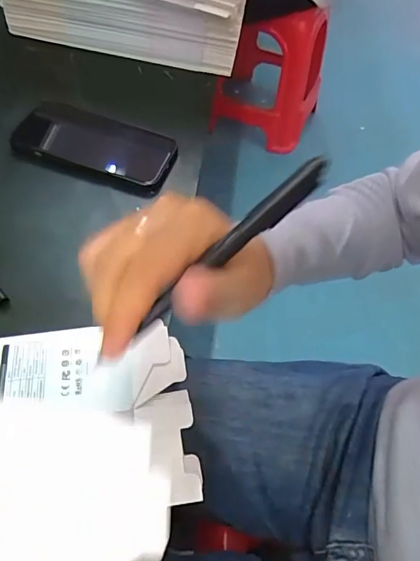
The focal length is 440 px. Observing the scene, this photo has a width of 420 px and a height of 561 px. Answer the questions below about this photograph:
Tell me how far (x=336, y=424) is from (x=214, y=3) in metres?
0.44

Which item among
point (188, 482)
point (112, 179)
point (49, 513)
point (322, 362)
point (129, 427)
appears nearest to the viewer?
point (49, 513)

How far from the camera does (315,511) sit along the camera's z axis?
1.327 feet

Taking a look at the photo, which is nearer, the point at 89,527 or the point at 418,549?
the point at 89,527

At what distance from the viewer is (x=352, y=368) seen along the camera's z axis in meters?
0.50

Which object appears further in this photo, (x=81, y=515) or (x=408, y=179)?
(x=408, y=179)

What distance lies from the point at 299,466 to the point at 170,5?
484 millimetres

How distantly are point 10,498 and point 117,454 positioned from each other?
0.04 m

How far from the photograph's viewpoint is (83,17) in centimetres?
48.9

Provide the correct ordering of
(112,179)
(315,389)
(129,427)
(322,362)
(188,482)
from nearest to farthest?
(129,427)
(188,482)
(112,179)
(315,389)
(322,362)

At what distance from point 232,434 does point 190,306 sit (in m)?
0.26

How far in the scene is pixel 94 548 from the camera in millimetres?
144

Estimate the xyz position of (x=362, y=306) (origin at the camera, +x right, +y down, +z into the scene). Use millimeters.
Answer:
(184, 31, 534)

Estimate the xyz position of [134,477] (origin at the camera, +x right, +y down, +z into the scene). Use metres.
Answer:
(-0.027, 0.069, 0.160)

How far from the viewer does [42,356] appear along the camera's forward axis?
11.89 inches

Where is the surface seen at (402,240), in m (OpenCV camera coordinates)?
(0.157, -0.032, 0.357)

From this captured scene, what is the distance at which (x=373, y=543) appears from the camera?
343 mm

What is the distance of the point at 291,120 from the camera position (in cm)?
151.9

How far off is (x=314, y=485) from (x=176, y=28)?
48.9 centimetres

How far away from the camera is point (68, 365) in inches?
11.85

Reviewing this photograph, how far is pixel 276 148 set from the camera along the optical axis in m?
1.54

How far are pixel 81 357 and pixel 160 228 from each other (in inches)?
5.57

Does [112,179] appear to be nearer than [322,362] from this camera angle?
Yes
